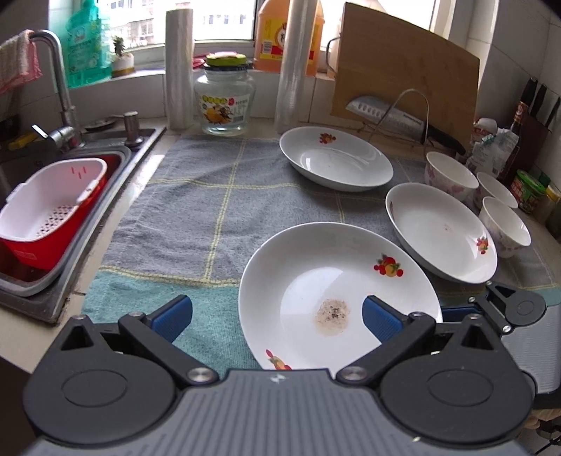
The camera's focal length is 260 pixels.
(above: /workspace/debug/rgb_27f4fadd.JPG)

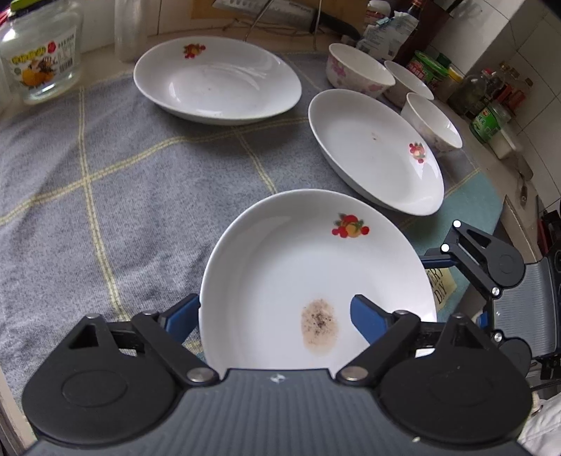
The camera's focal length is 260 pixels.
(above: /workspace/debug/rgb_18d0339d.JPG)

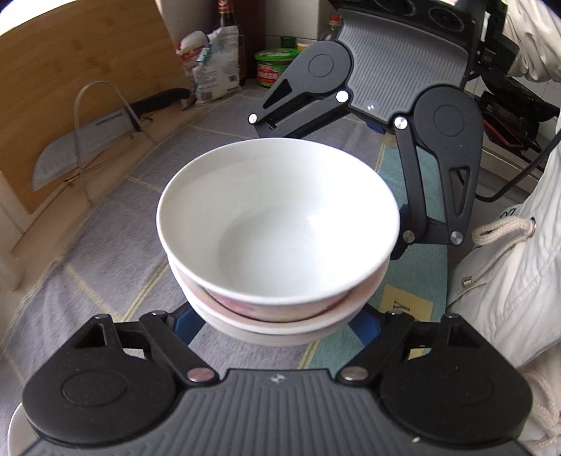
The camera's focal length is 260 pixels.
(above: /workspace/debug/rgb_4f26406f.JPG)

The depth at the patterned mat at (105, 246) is twenty-five centimetres.
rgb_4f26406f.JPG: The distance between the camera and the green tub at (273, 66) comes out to forty-seven centimetres.
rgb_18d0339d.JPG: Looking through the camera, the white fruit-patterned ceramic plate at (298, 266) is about nineteen centimetres away.
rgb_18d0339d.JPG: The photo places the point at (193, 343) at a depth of fifteen centimetres.
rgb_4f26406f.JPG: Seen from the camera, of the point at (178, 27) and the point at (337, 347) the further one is the point at (178, 27).
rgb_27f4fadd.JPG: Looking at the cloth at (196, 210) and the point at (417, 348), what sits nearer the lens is the point at (417, 348).
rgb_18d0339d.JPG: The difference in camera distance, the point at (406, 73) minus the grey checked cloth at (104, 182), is twenty-one centimetres.
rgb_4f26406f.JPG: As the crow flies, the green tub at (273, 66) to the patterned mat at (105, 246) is forty-seven centimetres.
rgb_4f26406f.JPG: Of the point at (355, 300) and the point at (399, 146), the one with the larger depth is the point at (399, 146).
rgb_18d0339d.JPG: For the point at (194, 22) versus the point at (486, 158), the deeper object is the point at (486, 158).
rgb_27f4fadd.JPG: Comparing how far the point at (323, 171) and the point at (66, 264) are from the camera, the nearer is the point at (66, 264).
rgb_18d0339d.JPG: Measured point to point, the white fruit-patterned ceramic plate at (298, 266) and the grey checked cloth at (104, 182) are seventeen centimetres apart.
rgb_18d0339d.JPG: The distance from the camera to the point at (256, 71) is twenty-eight centimetres.
